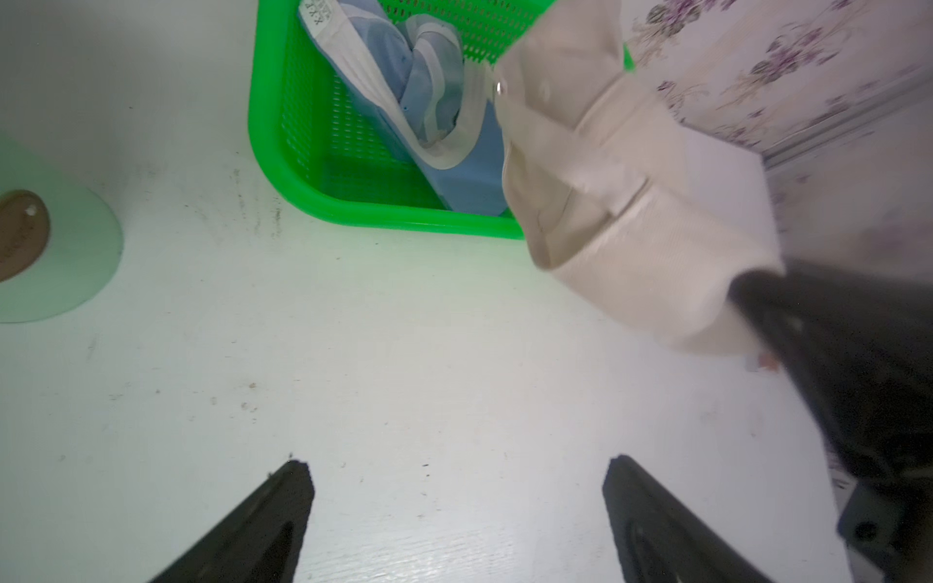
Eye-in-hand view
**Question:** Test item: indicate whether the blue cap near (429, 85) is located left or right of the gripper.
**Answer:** Left

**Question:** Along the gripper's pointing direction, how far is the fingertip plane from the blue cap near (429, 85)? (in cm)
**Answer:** About 28.2 centimeters

